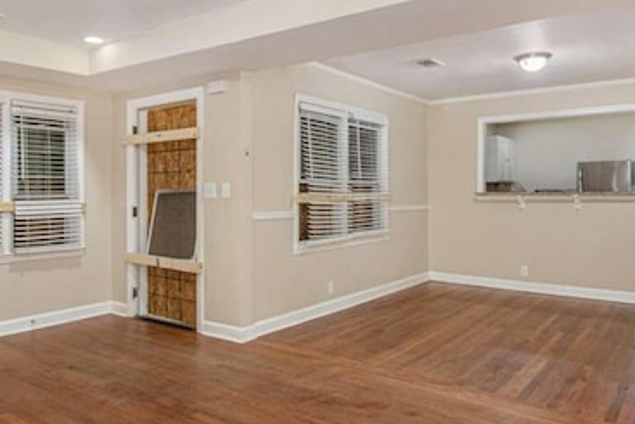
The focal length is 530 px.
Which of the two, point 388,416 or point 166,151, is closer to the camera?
point 388,416

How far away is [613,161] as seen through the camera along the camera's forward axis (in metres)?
7.63

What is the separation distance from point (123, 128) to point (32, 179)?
1019 millimetres

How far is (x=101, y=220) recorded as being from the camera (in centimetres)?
541

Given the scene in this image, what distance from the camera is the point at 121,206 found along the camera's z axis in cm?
541

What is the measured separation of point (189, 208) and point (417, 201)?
136 inches

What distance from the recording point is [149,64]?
430cm

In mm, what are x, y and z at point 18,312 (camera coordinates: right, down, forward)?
(-2712, 905, 4731)

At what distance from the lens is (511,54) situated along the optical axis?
4922mm

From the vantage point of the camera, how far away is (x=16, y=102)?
467cm

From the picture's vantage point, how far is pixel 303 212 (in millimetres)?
5210

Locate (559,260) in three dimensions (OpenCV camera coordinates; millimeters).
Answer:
(2963, 590, 6656)

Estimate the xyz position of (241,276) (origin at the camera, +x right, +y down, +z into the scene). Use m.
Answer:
(-0.66, 0.55, 4.56)

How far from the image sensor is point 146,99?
517 centimetres

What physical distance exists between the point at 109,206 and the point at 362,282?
2.87 m

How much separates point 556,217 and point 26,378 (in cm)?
591

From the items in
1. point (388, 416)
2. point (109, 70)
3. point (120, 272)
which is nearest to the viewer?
point (388, 416)

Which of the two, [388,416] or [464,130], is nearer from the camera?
[388,416]

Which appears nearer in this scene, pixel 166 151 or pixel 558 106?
pixel 166 151

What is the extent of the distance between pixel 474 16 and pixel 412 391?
235 centimetres

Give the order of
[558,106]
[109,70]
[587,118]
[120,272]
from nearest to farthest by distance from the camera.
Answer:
[109,70], [120,272], [558,106], [587,118]

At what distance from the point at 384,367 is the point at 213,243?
1.84 metres

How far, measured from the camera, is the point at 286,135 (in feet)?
16.2
